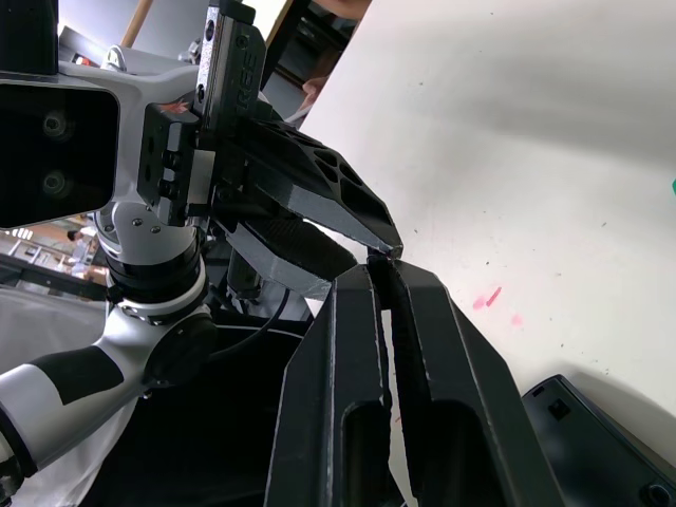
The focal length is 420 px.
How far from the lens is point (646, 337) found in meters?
0.180

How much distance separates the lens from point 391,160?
1.304ft

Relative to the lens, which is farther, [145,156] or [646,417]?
[646,417]

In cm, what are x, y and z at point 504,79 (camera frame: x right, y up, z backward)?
(13.0, 13.0, -31.1)

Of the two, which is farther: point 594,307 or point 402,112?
point 402,112

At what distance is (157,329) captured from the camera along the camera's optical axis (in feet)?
1.046

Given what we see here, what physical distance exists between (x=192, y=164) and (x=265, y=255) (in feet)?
0.126

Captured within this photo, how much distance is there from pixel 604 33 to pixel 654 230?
0.141 metres

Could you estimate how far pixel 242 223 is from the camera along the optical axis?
0.460 feet

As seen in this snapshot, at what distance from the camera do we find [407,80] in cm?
42.7

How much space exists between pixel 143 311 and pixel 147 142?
190 millimetres

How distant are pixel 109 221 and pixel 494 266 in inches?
9.46

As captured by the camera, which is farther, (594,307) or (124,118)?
(594,307)

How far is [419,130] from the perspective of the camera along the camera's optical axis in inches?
14.84

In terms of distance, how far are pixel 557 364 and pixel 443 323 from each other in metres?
0.175

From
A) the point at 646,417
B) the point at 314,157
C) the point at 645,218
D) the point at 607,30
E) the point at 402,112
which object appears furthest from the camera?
the point at 402,112

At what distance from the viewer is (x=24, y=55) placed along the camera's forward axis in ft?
0.432

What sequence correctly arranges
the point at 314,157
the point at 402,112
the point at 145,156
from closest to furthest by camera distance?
the point at 314,157, the point at 145,156, the point at 402,112

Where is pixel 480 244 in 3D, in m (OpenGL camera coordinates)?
(0.097, 0.003, -0.274)

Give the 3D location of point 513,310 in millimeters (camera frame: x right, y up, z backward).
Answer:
(105, -36, -238)

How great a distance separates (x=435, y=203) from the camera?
1.062 feet

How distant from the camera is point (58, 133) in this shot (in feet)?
0.395

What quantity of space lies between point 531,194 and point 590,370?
110 mm
